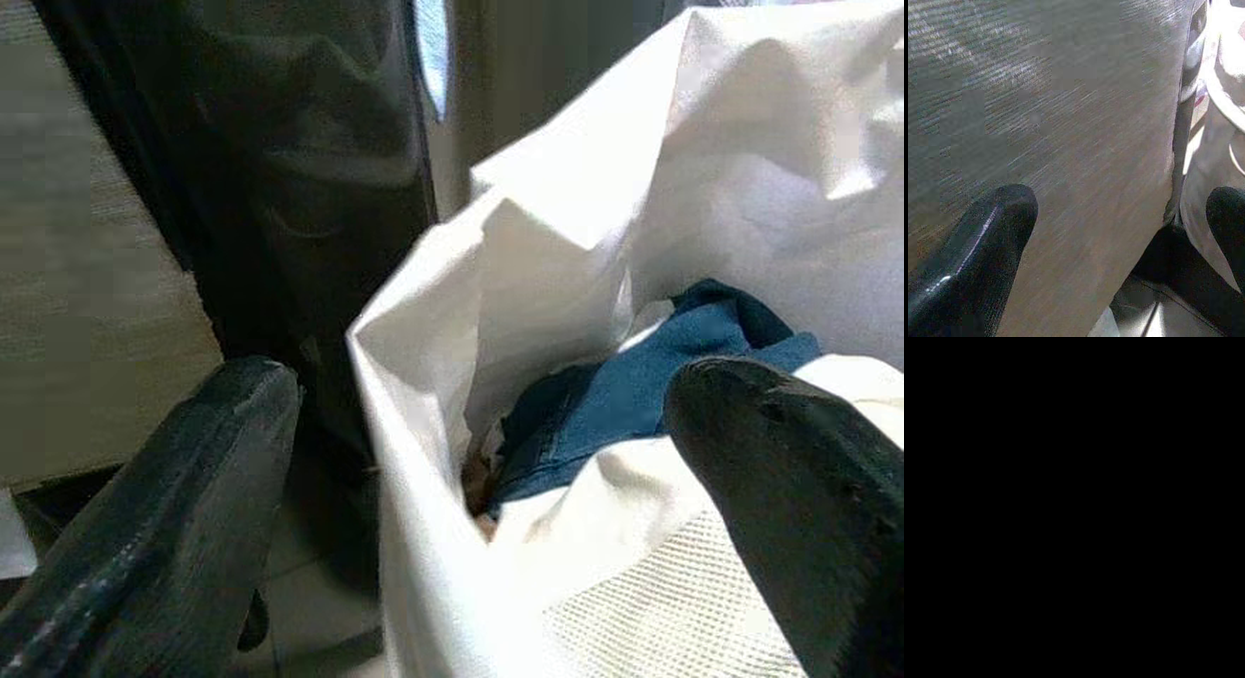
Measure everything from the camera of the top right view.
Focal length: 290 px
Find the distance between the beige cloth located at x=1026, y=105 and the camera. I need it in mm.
103 mm

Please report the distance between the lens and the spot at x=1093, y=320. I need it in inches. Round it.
10 in

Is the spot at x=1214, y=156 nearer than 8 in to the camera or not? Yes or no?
no

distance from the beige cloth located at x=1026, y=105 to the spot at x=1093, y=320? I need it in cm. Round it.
22 cm

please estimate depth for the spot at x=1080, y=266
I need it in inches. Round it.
7 in

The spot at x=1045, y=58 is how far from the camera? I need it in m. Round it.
0.10 m

